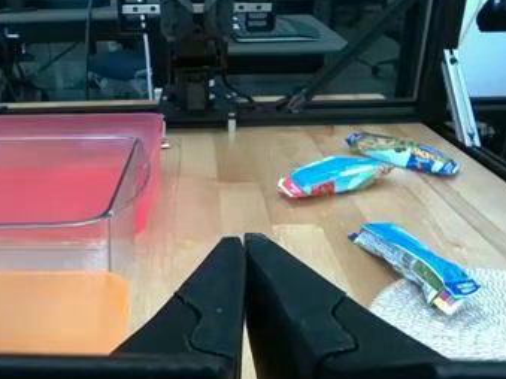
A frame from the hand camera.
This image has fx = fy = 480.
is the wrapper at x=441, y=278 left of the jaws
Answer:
no
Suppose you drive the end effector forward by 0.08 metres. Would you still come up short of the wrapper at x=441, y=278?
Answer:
yes
